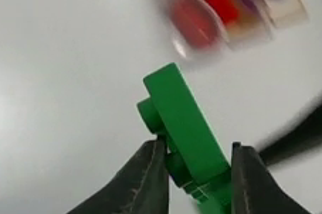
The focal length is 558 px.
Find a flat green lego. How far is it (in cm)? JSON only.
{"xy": [186, 152], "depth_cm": 13.8}
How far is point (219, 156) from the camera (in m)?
0.14
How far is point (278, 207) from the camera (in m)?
0.10
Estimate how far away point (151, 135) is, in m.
0.49
